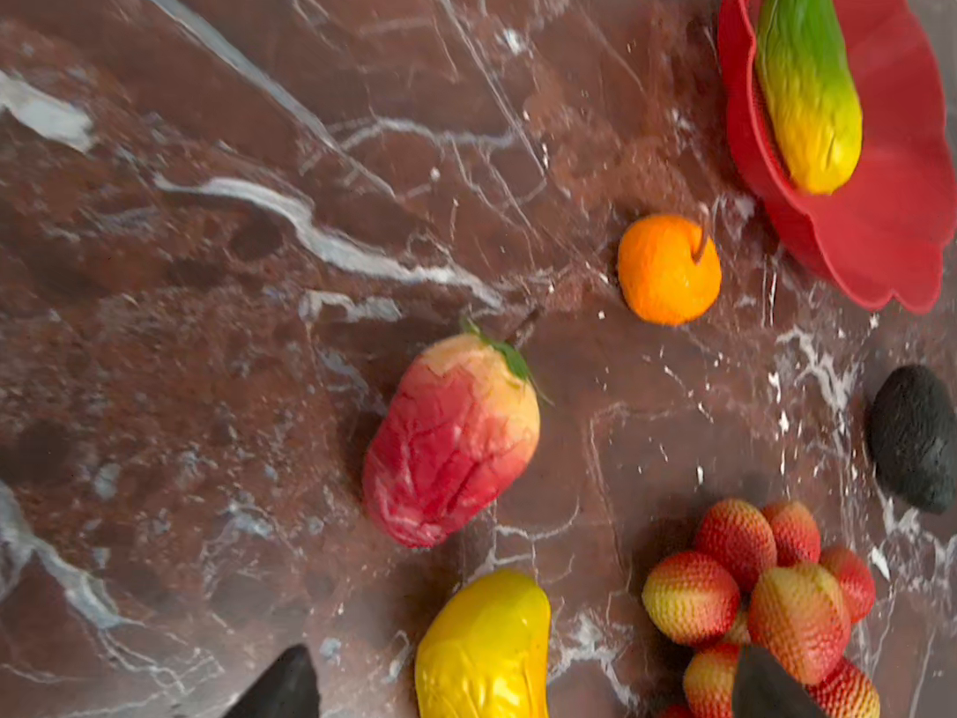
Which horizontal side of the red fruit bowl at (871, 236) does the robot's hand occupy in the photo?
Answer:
left
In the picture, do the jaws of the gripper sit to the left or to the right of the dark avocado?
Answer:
left
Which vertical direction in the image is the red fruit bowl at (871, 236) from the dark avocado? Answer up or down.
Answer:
up
